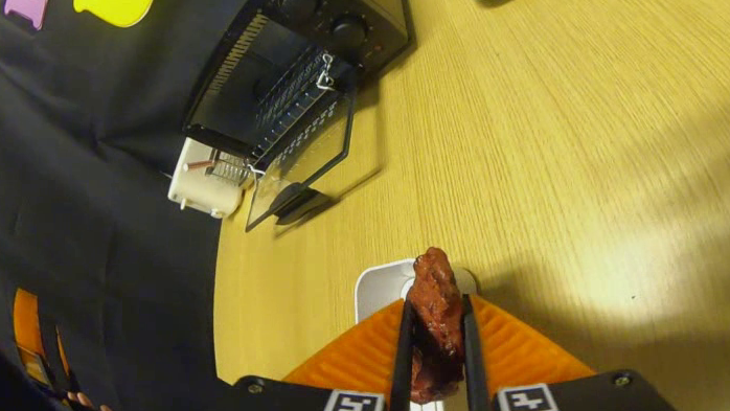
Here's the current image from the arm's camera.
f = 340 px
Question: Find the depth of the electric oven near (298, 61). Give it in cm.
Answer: I'd estimate 49.7 cm.

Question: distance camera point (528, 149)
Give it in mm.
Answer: Roughly 190 mm.

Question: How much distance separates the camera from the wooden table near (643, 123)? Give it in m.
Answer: The camera is 0.127 m from the wooden table near (643, 123).

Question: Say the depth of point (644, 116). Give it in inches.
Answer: It's about 5.0 in away.

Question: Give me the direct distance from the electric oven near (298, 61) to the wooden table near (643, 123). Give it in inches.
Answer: Around 19.8 in, point to point.

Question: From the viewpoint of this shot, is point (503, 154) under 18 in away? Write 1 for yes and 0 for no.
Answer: 1

